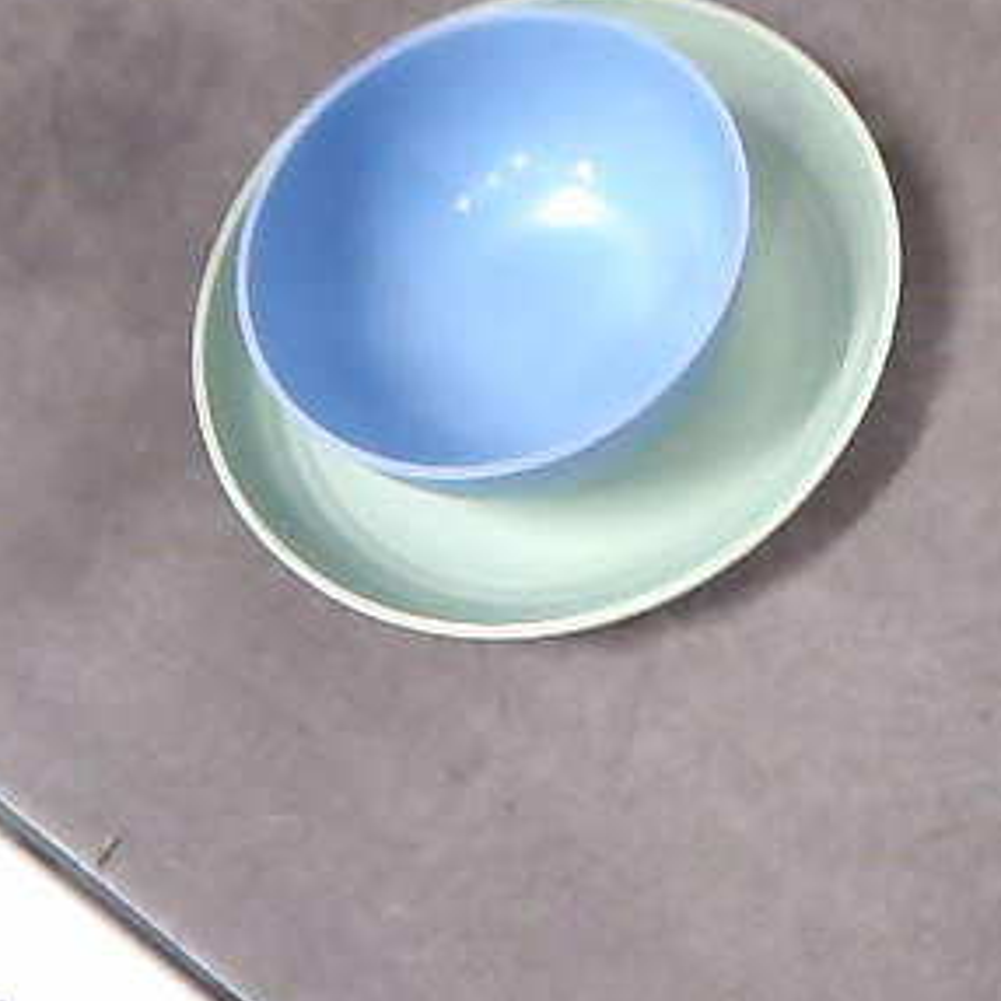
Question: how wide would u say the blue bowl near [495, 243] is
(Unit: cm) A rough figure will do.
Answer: 12 cm

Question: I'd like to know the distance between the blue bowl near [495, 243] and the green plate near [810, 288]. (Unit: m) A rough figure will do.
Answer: 0.09 m

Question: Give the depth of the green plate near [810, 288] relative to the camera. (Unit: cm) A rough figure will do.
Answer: 43 cm

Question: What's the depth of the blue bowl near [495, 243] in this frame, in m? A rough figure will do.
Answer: 0.45 m

